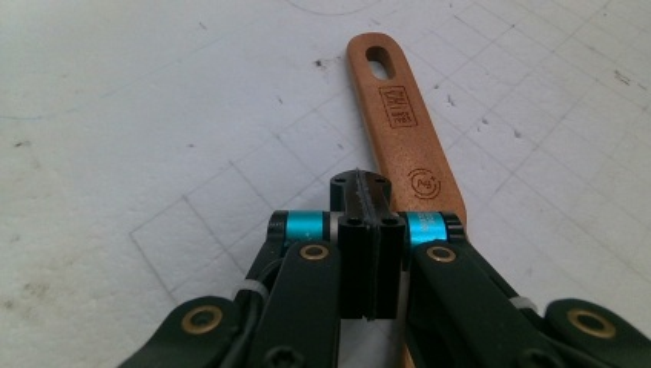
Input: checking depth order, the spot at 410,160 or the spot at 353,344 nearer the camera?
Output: the spot at 353,344
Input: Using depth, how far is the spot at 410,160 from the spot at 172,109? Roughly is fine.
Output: roughly 92 mm
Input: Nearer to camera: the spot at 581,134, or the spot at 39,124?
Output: the spot at 39,124
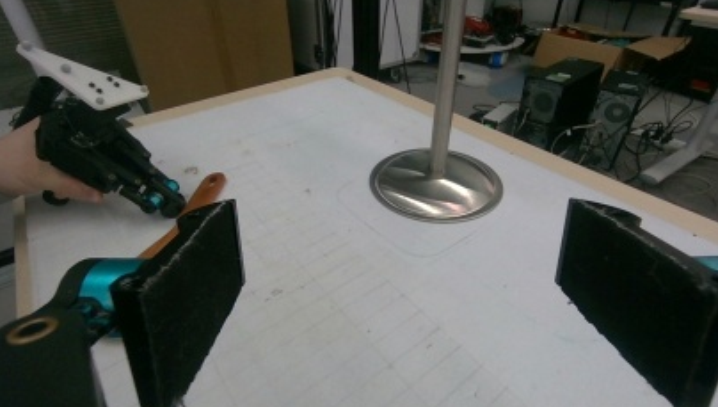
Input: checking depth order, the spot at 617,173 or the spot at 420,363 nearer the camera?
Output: the spot at 420,363
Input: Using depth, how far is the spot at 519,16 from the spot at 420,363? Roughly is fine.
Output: roughly 3588 mm
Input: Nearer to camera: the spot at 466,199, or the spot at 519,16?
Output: the spot at 466,199
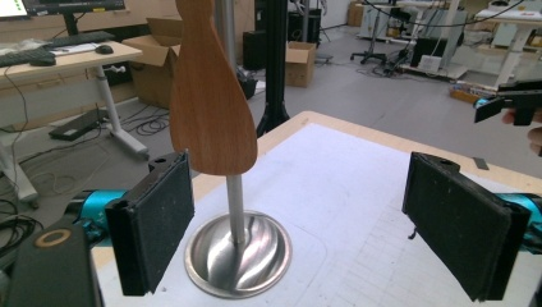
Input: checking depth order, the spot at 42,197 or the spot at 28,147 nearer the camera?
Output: the spot at 42,197
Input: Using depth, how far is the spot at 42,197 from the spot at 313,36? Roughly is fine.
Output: roughly 3912 mm
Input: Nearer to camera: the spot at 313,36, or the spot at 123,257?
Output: the spot at 123,257
